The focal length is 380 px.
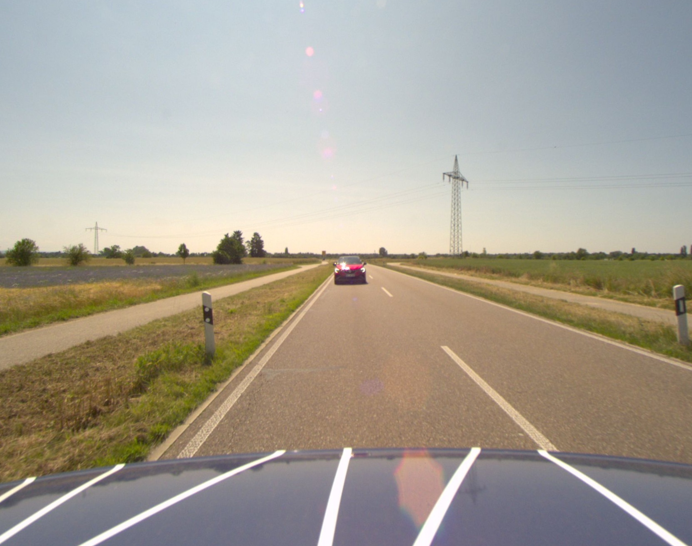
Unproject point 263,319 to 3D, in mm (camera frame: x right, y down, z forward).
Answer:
(-2106, 1193, 9798)

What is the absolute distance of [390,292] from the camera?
16.7 metres

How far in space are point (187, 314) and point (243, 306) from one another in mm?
2503

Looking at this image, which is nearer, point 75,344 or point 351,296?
point 75,344

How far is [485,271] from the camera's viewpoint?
32956mm

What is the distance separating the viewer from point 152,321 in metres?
11.1

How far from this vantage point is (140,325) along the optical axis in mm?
10353

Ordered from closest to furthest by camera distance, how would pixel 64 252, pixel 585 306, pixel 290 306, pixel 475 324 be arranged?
pixel 475 324 → pixel 290 306 → pixel 585 306 → pixel 64 252

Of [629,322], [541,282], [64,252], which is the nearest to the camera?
[629,322]

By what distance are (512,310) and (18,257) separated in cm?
7839

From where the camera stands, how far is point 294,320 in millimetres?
10232

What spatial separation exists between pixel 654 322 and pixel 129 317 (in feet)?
50.1

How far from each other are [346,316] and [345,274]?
10433 mm

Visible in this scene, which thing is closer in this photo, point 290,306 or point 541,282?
point 290,306

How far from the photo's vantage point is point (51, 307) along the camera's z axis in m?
11.6

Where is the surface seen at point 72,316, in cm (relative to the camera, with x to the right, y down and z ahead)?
(-805, 127, 1129)

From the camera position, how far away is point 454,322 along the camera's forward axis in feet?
30.3

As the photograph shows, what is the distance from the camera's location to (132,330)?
9.68m

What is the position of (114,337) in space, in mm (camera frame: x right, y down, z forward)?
(-5324, 1474, 8825)

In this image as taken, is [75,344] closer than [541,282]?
Yes

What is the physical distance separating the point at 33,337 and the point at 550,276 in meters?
23.4

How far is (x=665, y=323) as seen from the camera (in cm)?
1027

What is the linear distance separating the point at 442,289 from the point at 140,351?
44.4 ft
